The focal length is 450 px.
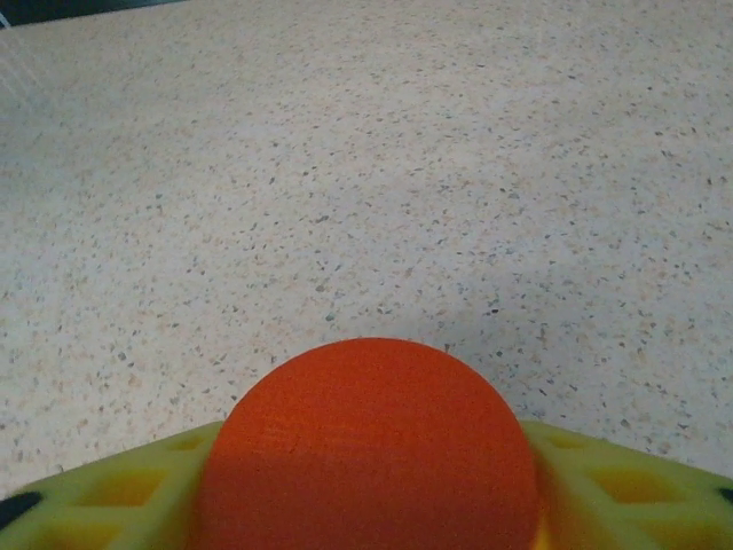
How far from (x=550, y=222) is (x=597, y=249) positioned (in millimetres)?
25

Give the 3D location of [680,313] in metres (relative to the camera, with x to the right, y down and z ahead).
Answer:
(0.131, 0.014, 0.186)

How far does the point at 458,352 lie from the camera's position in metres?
0.191

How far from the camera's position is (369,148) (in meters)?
0.269

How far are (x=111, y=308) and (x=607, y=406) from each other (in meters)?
0.235

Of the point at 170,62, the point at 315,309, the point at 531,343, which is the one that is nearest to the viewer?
the point at 531,343

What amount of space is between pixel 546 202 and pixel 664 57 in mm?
144

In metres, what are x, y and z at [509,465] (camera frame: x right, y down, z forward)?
(0.022, 0.029, 0.069)

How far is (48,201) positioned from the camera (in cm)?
28.6

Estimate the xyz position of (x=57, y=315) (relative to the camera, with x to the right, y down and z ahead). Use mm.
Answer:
(-164, 19, 234)

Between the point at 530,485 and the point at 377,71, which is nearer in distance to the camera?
the point at 530,485

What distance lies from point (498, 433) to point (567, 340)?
0.131m

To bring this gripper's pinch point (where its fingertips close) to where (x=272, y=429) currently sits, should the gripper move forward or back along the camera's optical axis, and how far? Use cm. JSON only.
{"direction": "back", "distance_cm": 2.1}

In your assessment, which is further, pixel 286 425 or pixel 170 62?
pixel 170 62

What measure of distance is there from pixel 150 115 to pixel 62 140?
0.219ft

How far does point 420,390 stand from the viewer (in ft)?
0.247

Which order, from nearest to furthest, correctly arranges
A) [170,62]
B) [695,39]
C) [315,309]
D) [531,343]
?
[531,343]
[315,309]
[695,39]
[170,62]

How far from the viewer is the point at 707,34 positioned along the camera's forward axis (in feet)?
0.923

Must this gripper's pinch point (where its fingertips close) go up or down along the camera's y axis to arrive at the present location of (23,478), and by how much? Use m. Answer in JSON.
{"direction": "down", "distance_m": 0.050}

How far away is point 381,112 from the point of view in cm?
28.5

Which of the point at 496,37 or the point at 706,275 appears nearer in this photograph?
the point at 706,275

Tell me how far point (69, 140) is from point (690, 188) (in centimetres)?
39.3

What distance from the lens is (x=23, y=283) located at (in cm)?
25.0

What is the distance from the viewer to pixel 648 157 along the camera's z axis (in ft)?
0.769

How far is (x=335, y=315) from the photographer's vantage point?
8.25 inches

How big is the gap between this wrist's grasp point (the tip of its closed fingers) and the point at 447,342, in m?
0.107

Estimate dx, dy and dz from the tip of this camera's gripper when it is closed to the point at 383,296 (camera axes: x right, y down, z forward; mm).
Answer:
(6, -27, 119)
